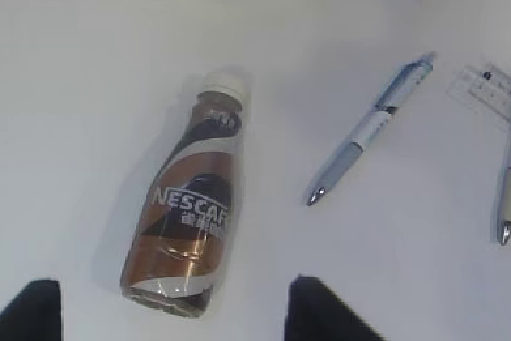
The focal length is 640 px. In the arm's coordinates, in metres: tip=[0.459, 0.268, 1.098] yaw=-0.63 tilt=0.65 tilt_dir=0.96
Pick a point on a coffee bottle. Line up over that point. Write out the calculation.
Coffee bottle: at (187, 208)
Going straight down, the gripper lands at: (173, 337)
Offset right in the image ≈ 0.008 m
Offset up in the image ≈ 0.075 m
Image right, in the arm's axes = (cos(yaw), sin(yaw)) = (cos(-0.63), sin(-0.63)) = (0.808, -0.589)
Image up, in the arm's axes = (-sin(yaw), cos(yaw)) = (0.589, 0.808)
Move = offset right × image right + offset up × image up = 0.008 × (0.808, -0.589) + 0.075 × (0.589, 0.808) = (0.051, 0.056) m
Goal = tip + move = (0.459, 0.268) + (0.051, 0.056) = (0.510, 0.324) m
Distance to move = √(0.051² + 0.056²) = 0.076 m
Already lined up (within 0.02 m)? 0.076 ≥ 0.02, so no
